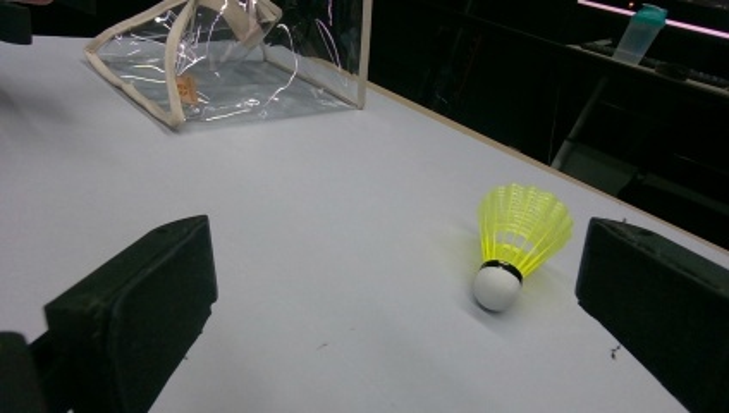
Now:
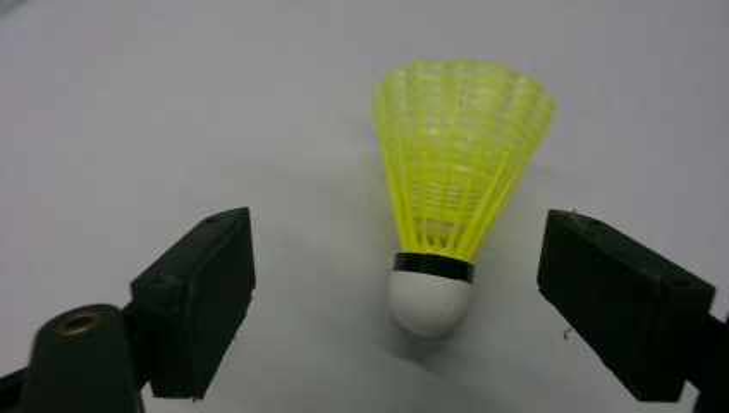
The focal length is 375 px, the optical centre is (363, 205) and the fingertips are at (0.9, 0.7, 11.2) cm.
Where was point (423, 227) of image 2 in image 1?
[501, 251]
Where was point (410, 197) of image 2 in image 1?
[496, 238]
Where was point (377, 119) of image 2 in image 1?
[483, 206]
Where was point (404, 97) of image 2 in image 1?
[502, 197]
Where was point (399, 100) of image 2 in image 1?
[499, 198]
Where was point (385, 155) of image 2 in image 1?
[485, 222]
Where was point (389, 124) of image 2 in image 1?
[491, 208]
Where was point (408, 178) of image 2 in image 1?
[497, 229]
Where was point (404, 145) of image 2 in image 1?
[498, 216]
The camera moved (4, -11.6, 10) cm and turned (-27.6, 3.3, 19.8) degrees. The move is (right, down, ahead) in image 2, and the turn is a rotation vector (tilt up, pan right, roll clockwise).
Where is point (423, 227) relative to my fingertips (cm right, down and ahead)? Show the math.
Same point in image 1: (501, 251)
Lens distortion: small
Without the rotation = (501, 251) rotated by (27.6, -3.3, -19.8) degrees = (463, 17)
Parallax in y = 17 - 227 = -210 px
Pixels from centre = 17 - 205 = -188 px
Depth = (focal length * move down - pixels from centre * move ahead) / parallax = (375 * (-11.6) - (-188) * 10) / (-210) = (-4350 - (-1880)) / (-210) = -2470 / (-210) = 11.8 cm
Right of the camera = (x - centre x) * depth / focal length = (423 - 363) * 11.8 / 375 = 1.9 cm
Down from the camera = (y - centre y) * depth / focal length = (227 - 205) * 11.8 / 375 = 0.7 cm
Offset = (right, down, depth) - fingertips = (1.9, 0.7, 11.8) - (0.9, 0.7, 11.2) = (1.0, 0.0, 0.6) cm
If I closed now, would that point be between the fingertips? maybe
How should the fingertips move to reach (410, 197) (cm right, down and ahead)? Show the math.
Same point in image 1: (496, 238)
Lens distortion: small
Without the rotation = (496, 238) rotated by (27.6, -3.3, -19.8) degrees = (455, 4)
Parallax in y = 4 - 197 = -193 px
Pixels from centre = 4 - 205 = -201 px
Depth = (focal length * move down - pixels from centre * move ahead) / parallax = (375 * (-11.6) - (-201) * 10) / (-193) = (-4350 - (-2010)) / (-193) = -2340 / (-193) = 12.1 cm
Right of the camera = (x - centre x) * depth / focal length = (410 - 363) * 12.1 / 375 = 1.5 cm
Down from the camera = (y - centre y) * depth / focal length = (197 - 205) * 12.1 / 375 = -0.3 cm
Offset = (right, down, depth) - fingertips = (1.5, -0.3, 12.1) - (0.9, 0.7, 11.2) = (0.6, -1.0, 0.9) cm
If I closed now, would that point be between the fingertips? maybe
